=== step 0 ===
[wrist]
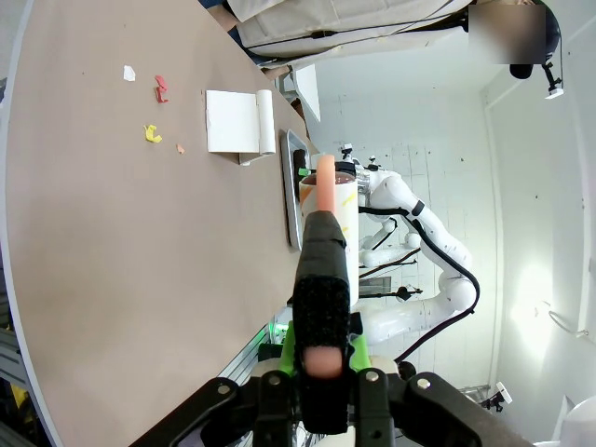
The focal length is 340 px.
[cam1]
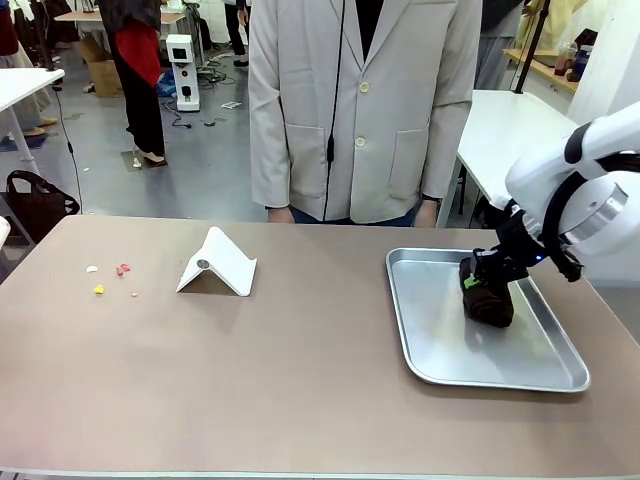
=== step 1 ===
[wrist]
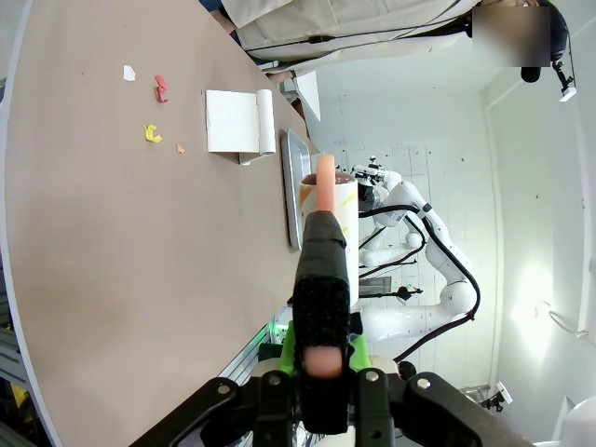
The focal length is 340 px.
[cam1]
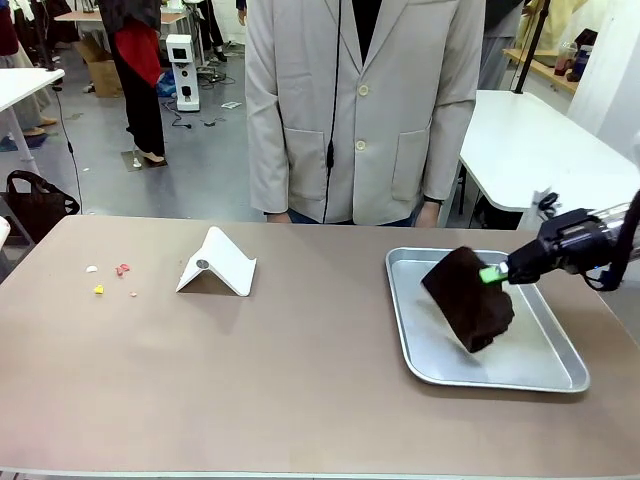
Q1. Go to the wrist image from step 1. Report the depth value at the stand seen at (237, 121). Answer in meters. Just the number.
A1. 0.52

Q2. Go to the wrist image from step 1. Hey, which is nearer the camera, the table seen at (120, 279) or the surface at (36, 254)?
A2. surface at (36, 254)

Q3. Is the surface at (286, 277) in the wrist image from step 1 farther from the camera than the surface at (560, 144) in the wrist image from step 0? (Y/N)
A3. N

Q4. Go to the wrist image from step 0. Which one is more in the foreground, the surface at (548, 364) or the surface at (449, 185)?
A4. surface at (548, 364)

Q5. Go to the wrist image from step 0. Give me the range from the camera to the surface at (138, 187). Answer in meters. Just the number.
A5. 0.33

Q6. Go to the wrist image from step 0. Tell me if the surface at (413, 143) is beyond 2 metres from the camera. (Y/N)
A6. Y

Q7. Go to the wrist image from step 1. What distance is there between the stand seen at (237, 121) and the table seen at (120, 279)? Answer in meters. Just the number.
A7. 0.32

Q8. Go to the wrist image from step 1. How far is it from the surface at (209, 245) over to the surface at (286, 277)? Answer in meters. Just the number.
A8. 0.42

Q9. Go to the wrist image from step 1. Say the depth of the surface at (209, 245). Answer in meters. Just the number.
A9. 0.49

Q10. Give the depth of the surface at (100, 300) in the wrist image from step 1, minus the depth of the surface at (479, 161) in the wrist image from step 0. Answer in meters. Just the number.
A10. -3.45

